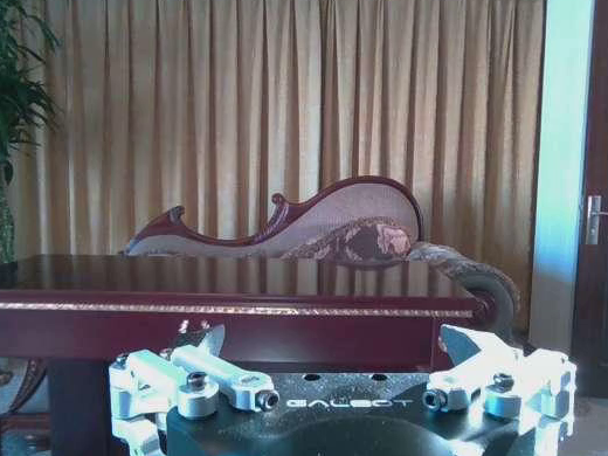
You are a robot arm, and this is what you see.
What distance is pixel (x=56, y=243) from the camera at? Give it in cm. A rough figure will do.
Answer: 313
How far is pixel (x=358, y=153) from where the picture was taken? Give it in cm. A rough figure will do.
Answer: 312
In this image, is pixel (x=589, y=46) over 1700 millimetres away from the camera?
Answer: Yes.
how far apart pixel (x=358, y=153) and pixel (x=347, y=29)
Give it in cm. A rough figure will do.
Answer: 82
